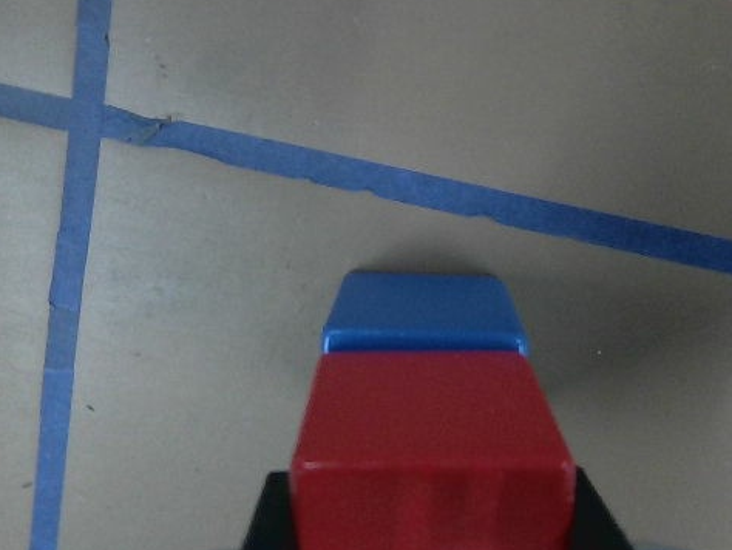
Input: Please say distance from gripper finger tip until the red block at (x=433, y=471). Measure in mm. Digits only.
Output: 31
